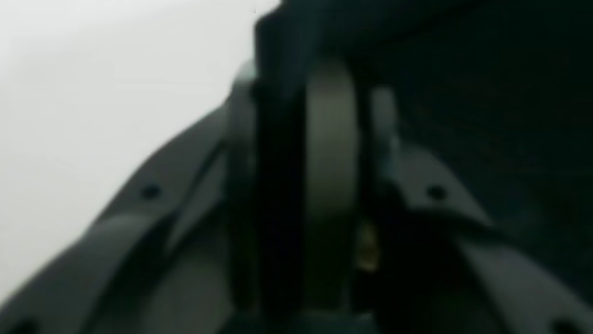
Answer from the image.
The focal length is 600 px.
Query: What's the range from the camera to the point at (72, 73) in cm? No need to be exact.
Result: 32 centimetres
Query: Roughly how far is the point at (338, 146) from the point at (118, 247) in the actual scene in cm? No need to be exact.
Result: 4 centimetres
Query: What's the distance from my viewpoint to the point at (338, 146) in cm? No need to be exact.
Result: 9 centimetres
Query: Give an estimate of the distance between the point at (338, 108) and the point at (176, 155). Report lengths in cm. No need to be exact.
Result: 3 centimetres
Query: How far does the camera sit from the point at (176, 155) in cm? No need to be exact.
Result: 10 centimetres
Query: How far off is the point at (434, 326) from whoever took this picture in cm? No need to be exact.
Result: 8 centimetres
